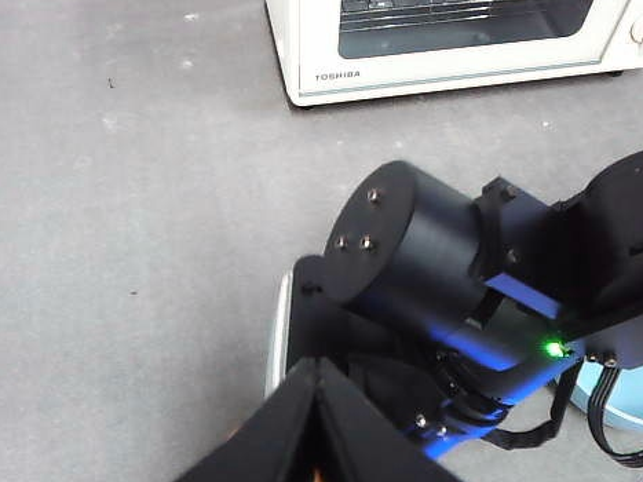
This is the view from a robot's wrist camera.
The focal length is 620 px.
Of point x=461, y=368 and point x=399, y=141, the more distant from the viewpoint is point x=399, y=141.
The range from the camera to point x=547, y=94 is 62.0 cm.
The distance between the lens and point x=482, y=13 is 52.6 cm.
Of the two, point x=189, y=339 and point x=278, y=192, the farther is point x=278, y=192.
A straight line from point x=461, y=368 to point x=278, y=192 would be 31.4 cm long.
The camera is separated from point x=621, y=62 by 59.6 cm.
